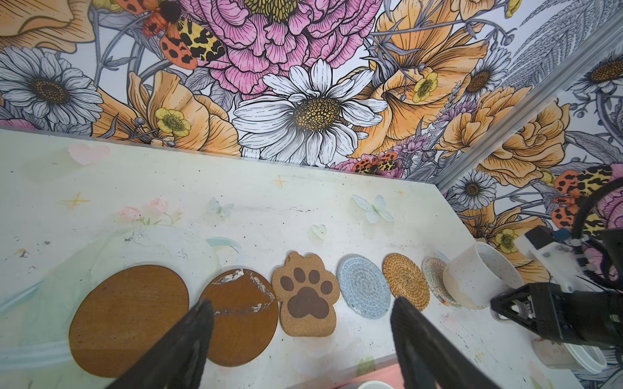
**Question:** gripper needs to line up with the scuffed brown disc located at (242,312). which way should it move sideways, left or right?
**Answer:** left

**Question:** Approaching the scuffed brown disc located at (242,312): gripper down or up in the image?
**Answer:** down

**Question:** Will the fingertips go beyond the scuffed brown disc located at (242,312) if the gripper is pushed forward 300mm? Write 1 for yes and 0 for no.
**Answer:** 1

